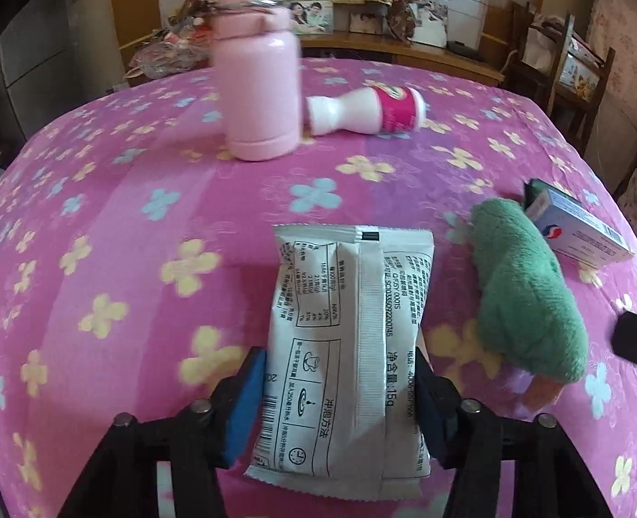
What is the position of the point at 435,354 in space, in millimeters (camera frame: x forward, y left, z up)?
(127, -60, -48)

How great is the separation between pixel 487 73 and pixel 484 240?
52.74 inches

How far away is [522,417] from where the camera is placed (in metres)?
0.10

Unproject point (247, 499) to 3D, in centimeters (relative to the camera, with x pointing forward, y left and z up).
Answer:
(8.5, 3.4, -10.5)

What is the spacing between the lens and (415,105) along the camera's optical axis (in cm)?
22.0

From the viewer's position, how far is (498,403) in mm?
107

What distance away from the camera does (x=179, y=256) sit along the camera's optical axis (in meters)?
0.17

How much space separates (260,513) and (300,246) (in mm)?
128

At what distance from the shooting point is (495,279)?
4.50 inches

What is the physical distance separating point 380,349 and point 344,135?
217 millimetres

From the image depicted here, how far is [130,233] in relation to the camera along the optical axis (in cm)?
18.0

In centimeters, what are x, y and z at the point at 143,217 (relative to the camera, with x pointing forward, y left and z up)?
(19.0, 14.0, 3.6)

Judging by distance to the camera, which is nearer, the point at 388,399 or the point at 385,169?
the point at 388,399

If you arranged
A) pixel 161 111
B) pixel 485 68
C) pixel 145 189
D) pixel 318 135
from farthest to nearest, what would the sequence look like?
pixel 485 68 → pixel 161 111 → pixel 318 135 → pixel 145 189

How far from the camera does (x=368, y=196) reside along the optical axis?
196 millimetres

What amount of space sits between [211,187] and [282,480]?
20.2cm

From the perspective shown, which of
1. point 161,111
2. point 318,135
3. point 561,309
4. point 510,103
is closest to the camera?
point 561,309

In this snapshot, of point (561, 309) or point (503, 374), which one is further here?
point (503, 374)

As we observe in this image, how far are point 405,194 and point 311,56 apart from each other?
4.105 ft

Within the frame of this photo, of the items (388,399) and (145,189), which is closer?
(388,399)

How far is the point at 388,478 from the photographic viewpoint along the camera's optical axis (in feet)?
0.24

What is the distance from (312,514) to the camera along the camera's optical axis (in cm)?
8.2
